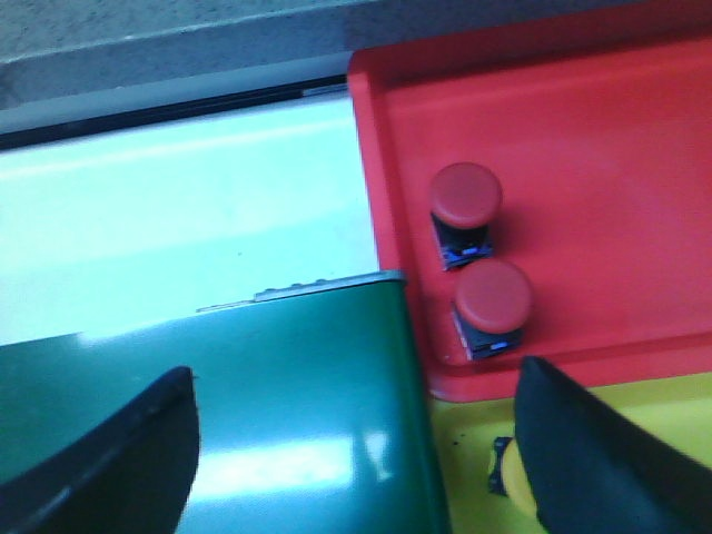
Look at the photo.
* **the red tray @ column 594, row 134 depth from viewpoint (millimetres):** 374
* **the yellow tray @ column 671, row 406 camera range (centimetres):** 30.7
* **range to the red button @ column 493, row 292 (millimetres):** 264
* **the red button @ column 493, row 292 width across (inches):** 1.4
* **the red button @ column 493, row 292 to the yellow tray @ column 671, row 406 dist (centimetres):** 13.4
